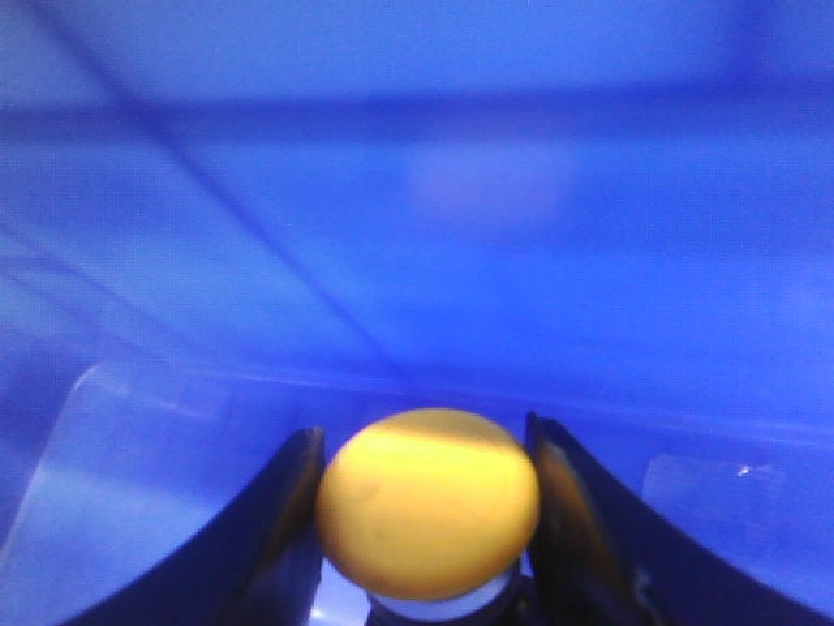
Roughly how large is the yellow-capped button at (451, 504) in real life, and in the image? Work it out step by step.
Real size ~ 3.4 cm
Edge pixels: (317, 504), (538, 504)
Apparent size = 538 - 317 = 221 px
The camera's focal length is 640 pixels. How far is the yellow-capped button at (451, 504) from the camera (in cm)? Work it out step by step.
Distance = focal length * real size / apparent size = 640 * 3.4 / 221 = 9.8 cm
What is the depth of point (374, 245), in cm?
9.0
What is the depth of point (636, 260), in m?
0.080
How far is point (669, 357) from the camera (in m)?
0.111
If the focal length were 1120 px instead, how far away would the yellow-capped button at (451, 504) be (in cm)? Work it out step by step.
Distance = focal length * real size / apparent size = 1120 * 3.4 / 221 = 17.2 cm
